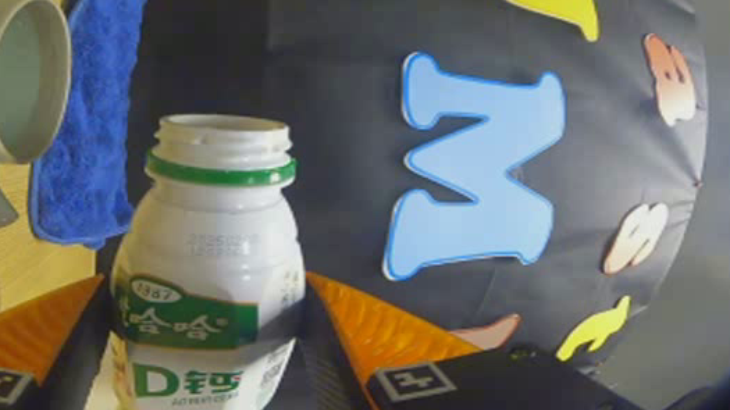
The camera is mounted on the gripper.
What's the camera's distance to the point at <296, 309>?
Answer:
Around 132 mm.
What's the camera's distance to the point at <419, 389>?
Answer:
Around 87 mm.
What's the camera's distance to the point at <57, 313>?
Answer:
Around 97 mm.
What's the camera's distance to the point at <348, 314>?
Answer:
Around 125 mm.
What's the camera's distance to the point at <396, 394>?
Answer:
Around 86 mm.
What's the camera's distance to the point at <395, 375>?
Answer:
Around 92 mm.
